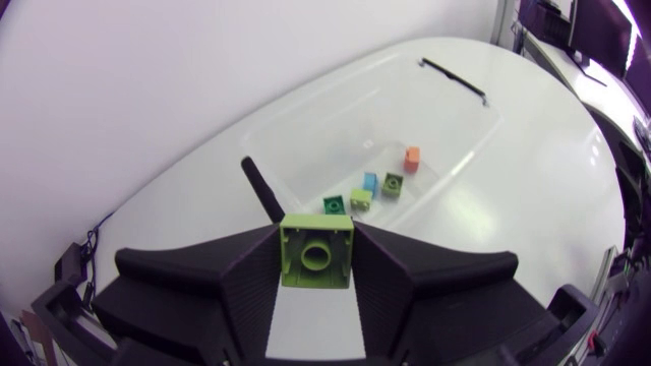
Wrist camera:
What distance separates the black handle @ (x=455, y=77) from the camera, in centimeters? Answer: That's 24.8 cm.
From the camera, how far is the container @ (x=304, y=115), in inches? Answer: Close to 11.2 in.
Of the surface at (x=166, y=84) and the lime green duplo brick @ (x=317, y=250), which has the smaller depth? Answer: The lime green duplo brick @ (x=317, y=250) is closer to the camera.
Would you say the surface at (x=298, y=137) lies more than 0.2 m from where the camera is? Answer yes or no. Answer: yes
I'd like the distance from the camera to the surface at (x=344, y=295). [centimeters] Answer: Close to 29.3 cm.
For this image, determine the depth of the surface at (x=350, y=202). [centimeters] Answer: The depth is 37.5 cm.
